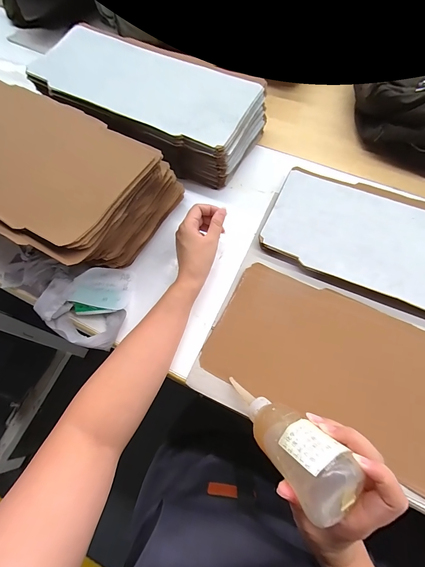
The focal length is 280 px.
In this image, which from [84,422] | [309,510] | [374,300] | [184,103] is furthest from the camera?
[184,103]

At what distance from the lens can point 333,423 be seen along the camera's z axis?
0.272 m

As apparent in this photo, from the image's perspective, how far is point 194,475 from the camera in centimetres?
42.6

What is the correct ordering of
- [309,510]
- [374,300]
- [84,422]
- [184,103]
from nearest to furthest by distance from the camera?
1. [309,510]
2. [84,422]
3. [374,300]
4. [184,103]

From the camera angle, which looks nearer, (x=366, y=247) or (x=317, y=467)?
(x=317, y=467)

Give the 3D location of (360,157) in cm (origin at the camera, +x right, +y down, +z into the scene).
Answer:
(28.5, -24.2, 53.3)

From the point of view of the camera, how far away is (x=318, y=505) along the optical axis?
0.722 feet

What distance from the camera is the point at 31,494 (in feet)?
0.742

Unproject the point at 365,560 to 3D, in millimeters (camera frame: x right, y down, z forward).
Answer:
(157, 284, 284)

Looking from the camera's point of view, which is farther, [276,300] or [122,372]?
[276,300]

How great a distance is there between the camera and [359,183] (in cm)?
47.8

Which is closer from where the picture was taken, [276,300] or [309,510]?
[309,510]

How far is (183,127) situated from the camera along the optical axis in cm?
46.3

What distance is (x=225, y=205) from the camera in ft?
1.640

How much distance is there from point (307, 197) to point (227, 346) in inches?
10.86

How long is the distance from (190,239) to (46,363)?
80.5 centimetres

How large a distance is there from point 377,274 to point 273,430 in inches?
11.23

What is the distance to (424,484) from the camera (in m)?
0.332

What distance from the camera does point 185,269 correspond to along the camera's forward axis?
0.388 metres

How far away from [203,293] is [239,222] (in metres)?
0.147

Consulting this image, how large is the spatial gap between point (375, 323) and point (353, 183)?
24.5 centimetres

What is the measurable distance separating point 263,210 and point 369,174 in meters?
0.217

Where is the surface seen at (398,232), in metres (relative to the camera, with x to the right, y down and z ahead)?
(0.293, -0.080, 0.437)
